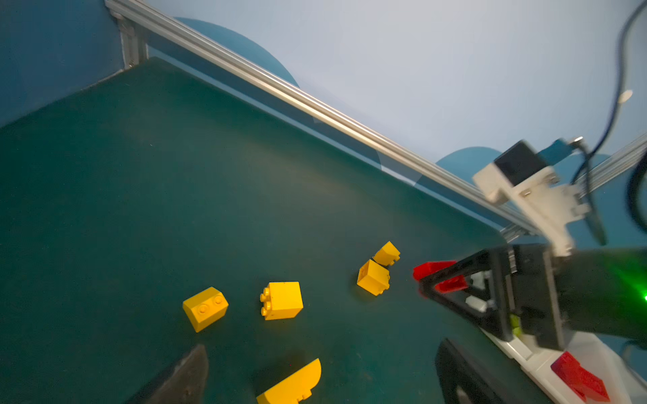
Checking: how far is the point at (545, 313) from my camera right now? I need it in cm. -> 13.9
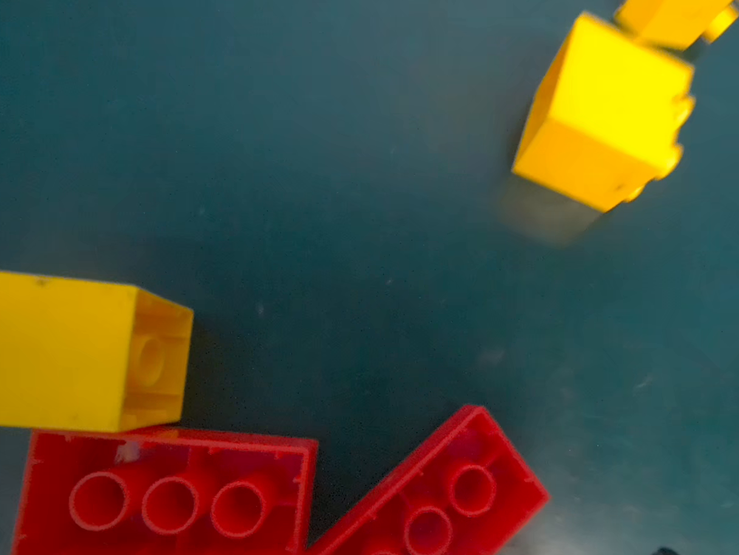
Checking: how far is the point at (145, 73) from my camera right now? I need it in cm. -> 15.1
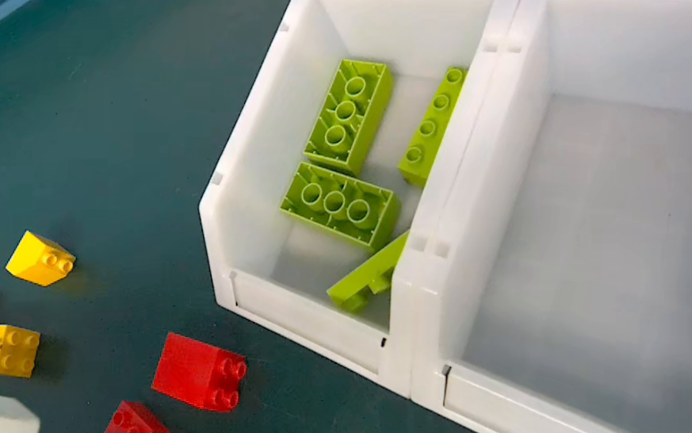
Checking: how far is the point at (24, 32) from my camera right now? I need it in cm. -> 53.8
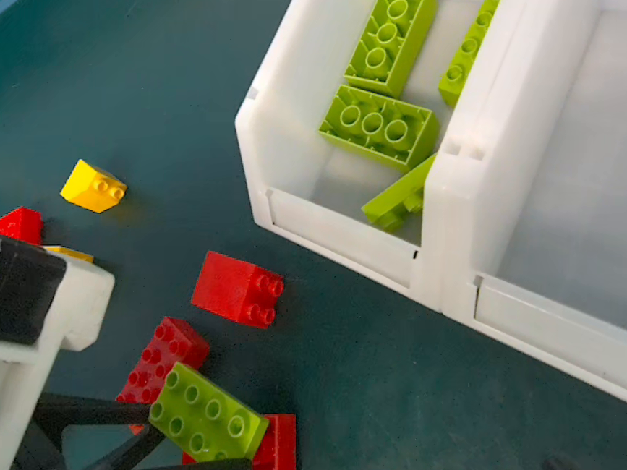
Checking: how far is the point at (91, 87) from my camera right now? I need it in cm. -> 47.0
